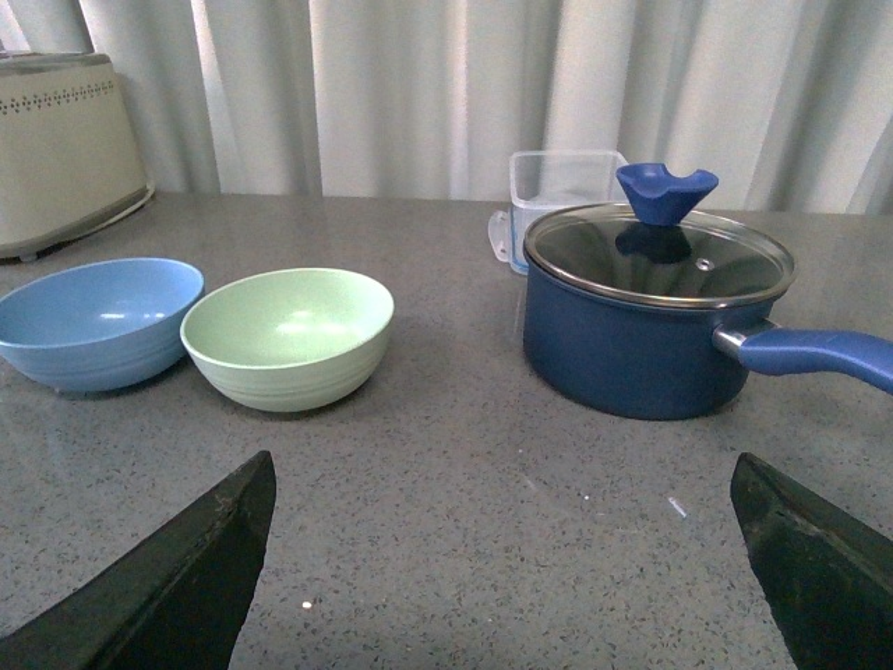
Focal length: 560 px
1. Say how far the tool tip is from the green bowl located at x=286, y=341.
About 35 centimetres.
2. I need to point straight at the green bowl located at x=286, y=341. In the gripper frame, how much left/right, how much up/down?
Left: 13 centimetres, down: 14 centimetres.
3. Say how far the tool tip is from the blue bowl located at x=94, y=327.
About 44 centimetres.
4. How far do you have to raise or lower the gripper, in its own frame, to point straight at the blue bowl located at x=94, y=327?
Down: 14 centimetres.
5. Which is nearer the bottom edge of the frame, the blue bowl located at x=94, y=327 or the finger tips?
The finger tips.
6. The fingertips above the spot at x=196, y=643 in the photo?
Yes.
